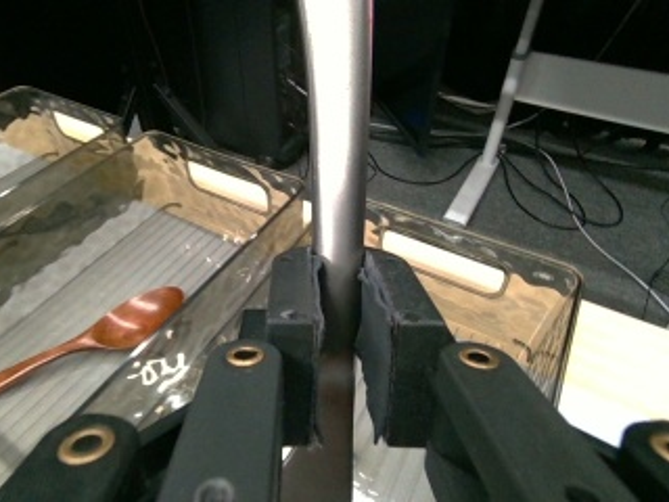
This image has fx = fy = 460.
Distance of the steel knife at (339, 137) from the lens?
The steel knife at (339, 137) is at a depth of 8.1 centimetres.
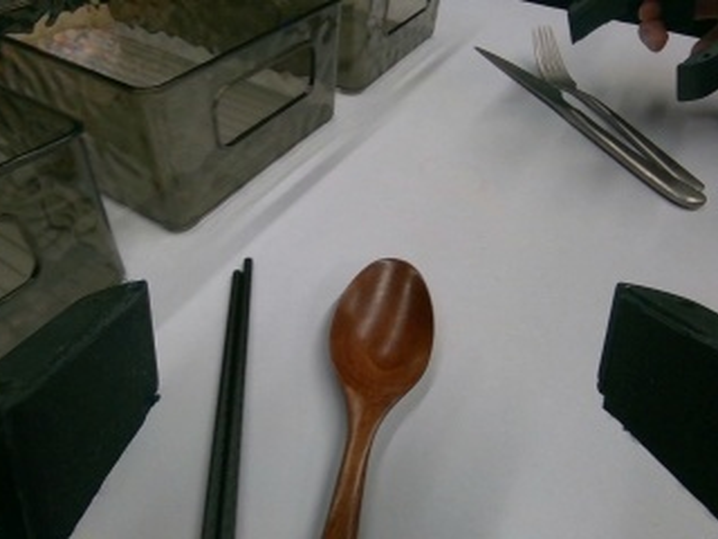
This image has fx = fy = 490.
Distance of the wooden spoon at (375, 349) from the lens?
The wooden spoon at (375, 349) is at a depth of 18.8 centimetres.
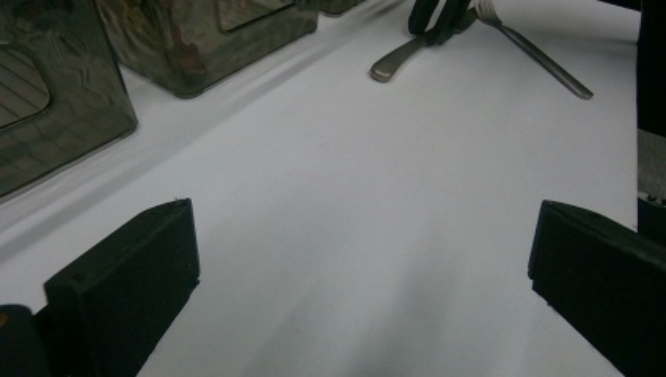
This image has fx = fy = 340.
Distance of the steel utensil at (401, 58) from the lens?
The steel utensil at (401, 58) is at a depth of 27.9 centimetres.
